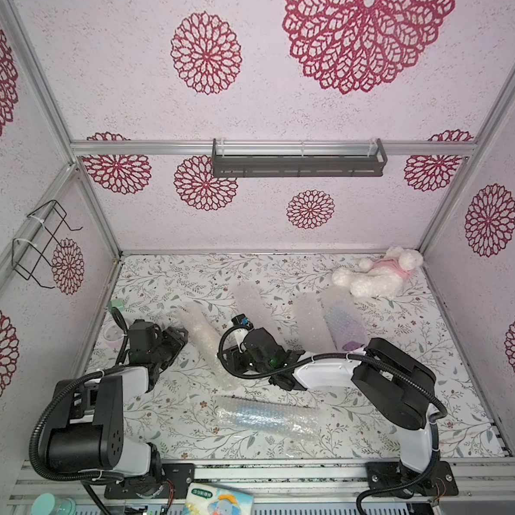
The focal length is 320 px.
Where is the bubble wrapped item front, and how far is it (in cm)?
(303, 421), 80.3 cm
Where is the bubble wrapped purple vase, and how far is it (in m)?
(346, 323), 0.930 m
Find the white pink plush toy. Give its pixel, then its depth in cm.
(378, 279), 101.0 cm
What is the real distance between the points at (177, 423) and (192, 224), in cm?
67.6
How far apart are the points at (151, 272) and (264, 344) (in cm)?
64.8
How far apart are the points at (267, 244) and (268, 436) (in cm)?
69.8
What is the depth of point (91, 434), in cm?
44.9
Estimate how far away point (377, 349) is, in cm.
53.8
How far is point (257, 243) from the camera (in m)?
1.26
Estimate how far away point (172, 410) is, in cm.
86.4
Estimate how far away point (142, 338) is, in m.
0.73
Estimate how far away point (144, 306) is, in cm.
108.0
